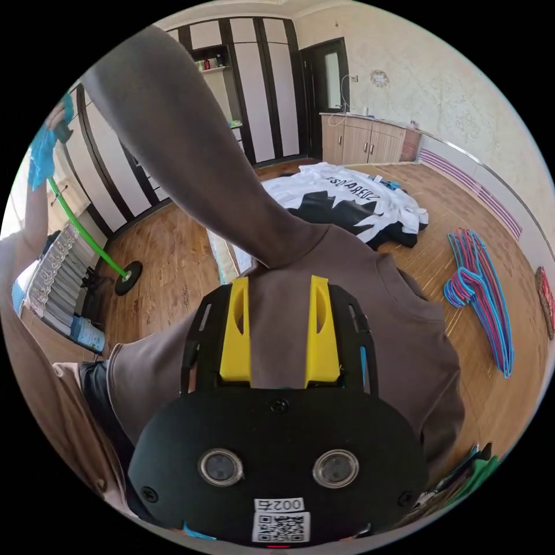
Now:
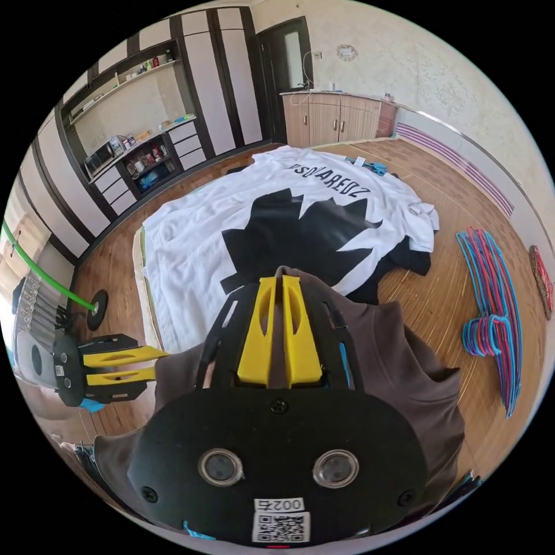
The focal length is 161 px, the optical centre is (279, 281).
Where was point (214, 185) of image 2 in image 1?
[270, 183]
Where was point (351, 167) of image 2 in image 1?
[371, 182]
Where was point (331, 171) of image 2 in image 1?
[356, 183]
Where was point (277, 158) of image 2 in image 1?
[317, 170]
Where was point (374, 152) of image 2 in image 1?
[394, 173]
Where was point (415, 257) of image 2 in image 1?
[406, 237]
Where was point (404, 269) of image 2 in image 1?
[397, 243]
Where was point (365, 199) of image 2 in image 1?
[375, 201]
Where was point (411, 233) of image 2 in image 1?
[403, 221]
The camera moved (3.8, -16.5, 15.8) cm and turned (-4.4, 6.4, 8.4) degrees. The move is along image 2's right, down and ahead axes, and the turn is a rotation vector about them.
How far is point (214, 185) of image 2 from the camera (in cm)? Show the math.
Match in image 1: (270, 183)
Lens distortion: too large to triangulate
Estimated depth ~ 45.3 cm
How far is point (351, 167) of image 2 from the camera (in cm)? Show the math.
Match in image 1: (371, 182)
Lens distortion: too large to triangulate
Estimated depth ~ 41.3 cm
